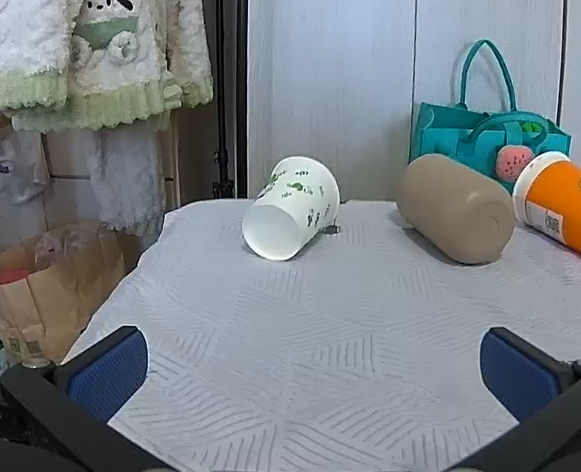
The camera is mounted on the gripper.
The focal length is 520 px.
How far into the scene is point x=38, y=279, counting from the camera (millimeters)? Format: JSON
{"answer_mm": 905}
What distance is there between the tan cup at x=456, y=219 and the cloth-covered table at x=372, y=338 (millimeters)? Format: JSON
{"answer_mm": 137}
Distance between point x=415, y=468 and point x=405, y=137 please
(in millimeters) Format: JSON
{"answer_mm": 903}
